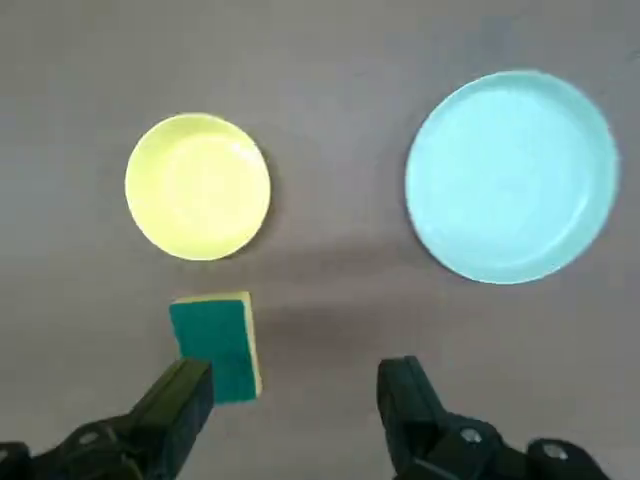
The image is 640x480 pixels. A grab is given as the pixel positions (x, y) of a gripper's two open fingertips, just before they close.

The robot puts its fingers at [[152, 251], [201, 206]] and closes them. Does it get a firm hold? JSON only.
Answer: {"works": true}

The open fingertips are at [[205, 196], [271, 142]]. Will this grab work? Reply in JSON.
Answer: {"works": true}

